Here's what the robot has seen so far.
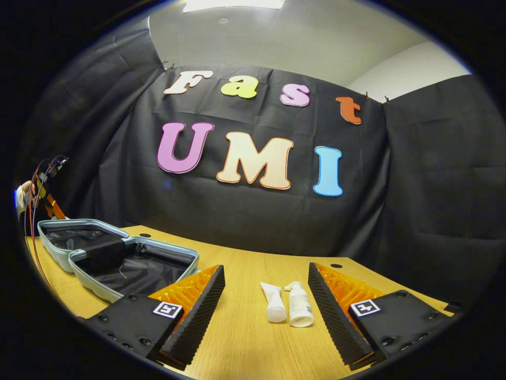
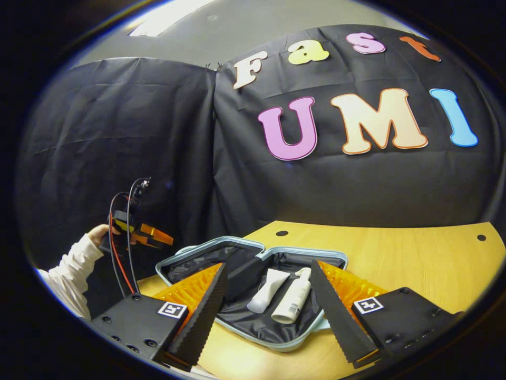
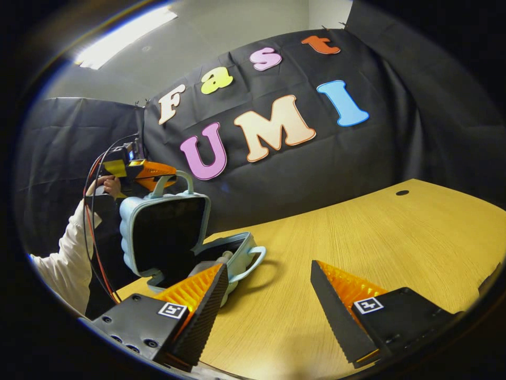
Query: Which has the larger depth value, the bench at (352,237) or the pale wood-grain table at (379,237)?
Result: The bench.
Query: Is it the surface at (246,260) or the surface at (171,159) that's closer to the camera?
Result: The surface at (246,260).
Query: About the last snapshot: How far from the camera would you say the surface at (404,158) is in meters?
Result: 0.562 meters.
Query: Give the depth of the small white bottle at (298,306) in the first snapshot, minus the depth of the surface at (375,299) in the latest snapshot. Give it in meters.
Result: 0.187 meters.
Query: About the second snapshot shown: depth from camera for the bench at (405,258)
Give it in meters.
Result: 0.291 meters.
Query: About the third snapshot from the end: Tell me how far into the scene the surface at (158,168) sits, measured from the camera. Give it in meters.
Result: 0.824 meters.
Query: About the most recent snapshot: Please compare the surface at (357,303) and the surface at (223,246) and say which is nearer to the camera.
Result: The surface at (357,303).
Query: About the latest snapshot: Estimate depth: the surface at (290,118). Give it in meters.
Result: 0.769 meters.
